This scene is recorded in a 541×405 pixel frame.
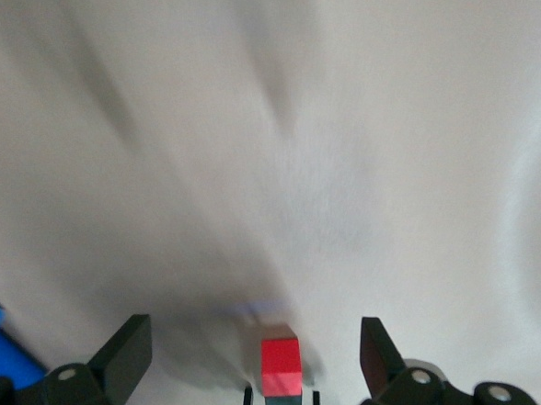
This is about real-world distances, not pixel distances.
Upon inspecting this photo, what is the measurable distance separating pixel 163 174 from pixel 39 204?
0.282 feet

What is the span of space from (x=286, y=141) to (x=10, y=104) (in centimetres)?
15.4

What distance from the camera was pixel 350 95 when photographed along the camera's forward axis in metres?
0.201

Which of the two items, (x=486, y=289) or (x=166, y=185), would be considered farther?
(x=486, y=289)

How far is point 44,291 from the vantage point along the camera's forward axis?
276 mm

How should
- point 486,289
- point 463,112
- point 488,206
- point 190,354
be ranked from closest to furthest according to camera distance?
point 463,112 < point 488,206 < point 486,289 < point 190,354

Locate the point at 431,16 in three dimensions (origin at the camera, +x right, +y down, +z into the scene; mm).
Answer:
(83, -95, 179)

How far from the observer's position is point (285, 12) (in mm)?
176

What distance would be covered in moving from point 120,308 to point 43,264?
66mm

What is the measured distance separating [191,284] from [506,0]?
267 millimetres

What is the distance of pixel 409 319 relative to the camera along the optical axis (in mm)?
323

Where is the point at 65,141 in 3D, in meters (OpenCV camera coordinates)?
(-0.120, -0.035, 0.210)

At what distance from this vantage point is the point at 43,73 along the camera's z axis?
188 millimetres

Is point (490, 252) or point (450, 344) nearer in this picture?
point (490, 252)

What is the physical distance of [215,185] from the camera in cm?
23.1

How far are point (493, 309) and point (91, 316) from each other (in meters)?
0.355

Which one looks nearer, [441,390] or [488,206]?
[441,390]

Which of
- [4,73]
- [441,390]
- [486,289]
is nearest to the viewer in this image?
[441,390]

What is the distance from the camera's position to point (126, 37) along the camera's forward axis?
7.07 inches

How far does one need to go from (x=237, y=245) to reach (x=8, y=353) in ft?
0.682

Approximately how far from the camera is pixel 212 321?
1.012 feet

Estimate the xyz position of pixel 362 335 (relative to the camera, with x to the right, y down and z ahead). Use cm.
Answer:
(3.8, 5.5, 14.6)

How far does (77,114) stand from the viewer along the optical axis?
20.1 centimetres
